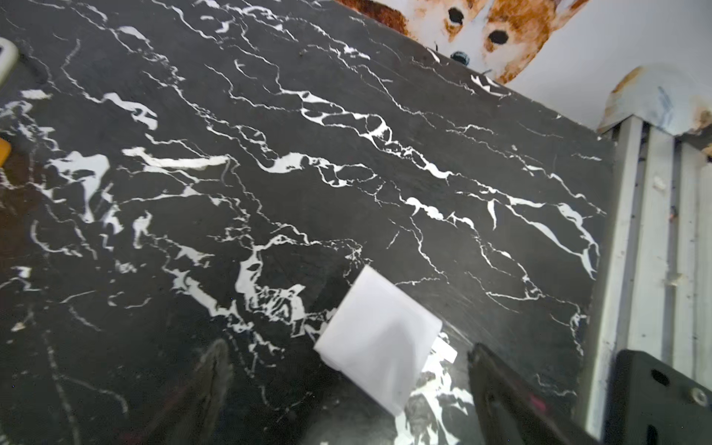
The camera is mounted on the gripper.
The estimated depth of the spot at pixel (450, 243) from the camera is 178 millimeters.
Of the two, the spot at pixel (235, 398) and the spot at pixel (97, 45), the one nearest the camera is the spot at pixel (235, 398).
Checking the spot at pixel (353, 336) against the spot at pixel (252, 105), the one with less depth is the spot at pixel (353, 336).
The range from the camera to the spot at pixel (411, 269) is 170 millimeters.
